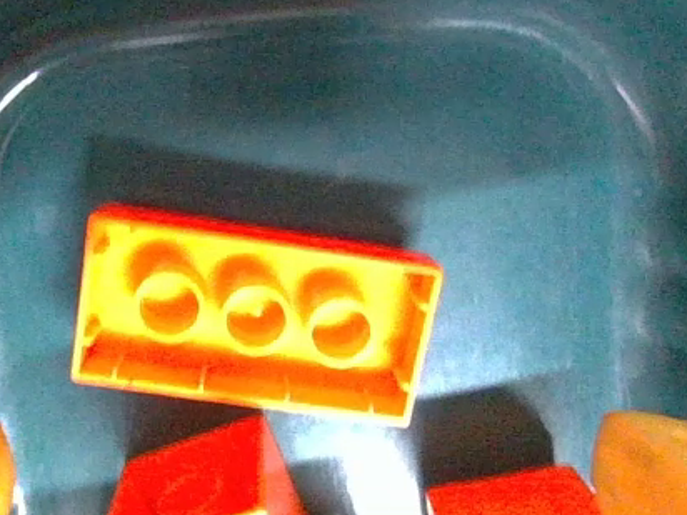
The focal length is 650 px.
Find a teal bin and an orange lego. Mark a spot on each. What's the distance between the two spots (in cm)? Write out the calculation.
Teal bin: pixel (504, 44), depth ≈ 12.0 cm
Orange lego: pixel (200, 307), depth ≈ 11.4 cm
Gap across the image ≈ 7.3 cm
Depth gap = 12.0 - 11.4 = 0.6 cm
Distance = √(gap across the image² + depth gap²) = √(7.3² + 0.6²) = 7.3 cm
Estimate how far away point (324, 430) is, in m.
0.137
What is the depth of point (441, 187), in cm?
12.6
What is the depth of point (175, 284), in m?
0.120
